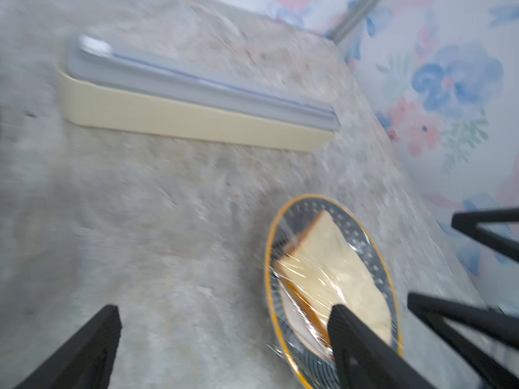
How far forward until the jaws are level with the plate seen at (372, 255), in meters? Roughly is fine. approx. 0.18 m
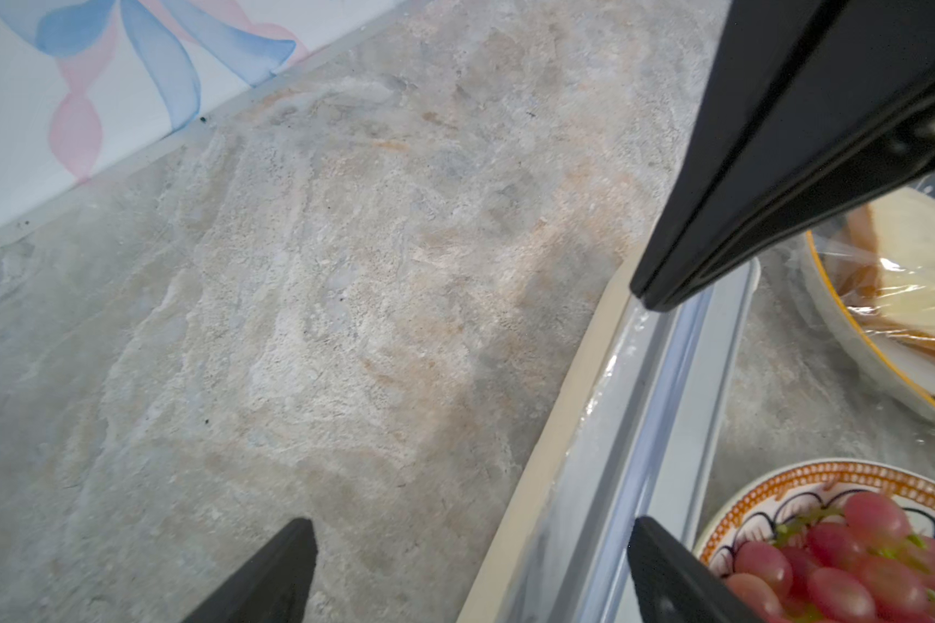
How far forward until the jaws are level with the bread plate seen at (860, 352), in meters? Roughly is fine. approx. 0.11 m
